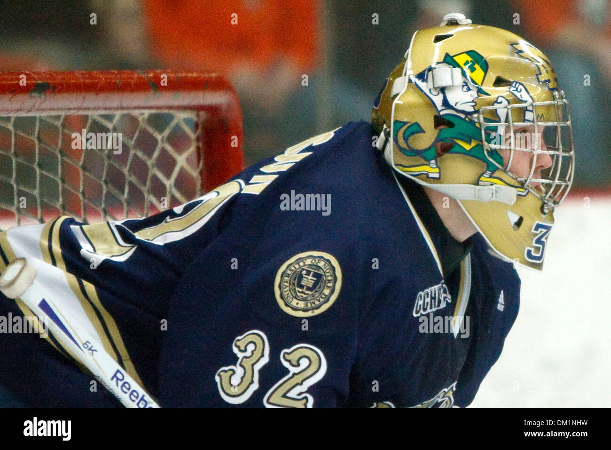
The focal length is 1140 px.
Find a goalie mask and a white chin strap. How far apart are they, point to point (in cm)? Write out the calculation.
Goalie mask: pixel (482, 132), depth ≈ 144.4 cm
White chin strap: pixel (455, 188), depth ≈ 146.1 cm
Offset in the image plane ≈ 7.8 cm
Depth offset = 146.1 − 144.4 = 1.7 cm
Total distance = √(offset in the image plane² + depth offset²) = √(7.8² + 1.7²) = 8.0 cm
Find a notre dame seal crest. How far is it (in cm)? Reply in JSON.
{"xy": [308, 283], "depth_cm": 137.1}
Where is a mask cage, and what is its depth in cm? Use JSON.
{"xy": [539, 133], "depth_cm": 148.2}
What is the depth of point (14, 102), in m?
1.50
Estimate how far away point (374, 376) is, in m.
1.42
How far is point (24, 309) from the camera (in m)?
1.47
